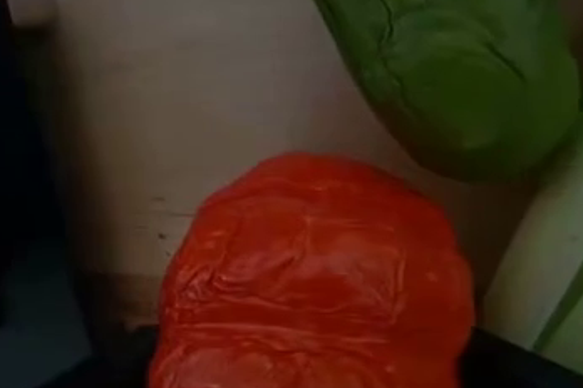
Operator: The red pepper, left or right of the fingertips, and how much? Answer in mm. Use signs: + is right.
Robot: -3
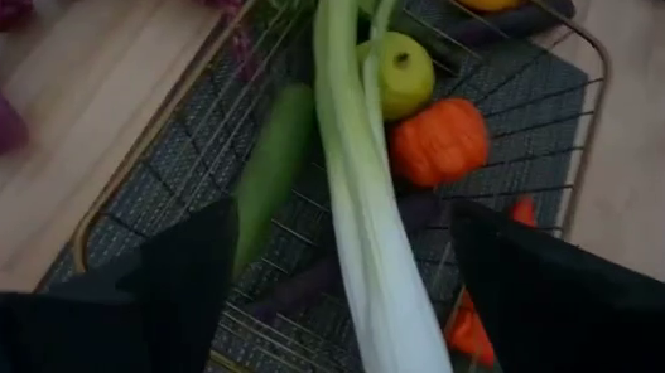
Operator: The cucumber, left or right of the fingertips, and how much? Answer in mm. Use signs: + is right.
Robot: -38
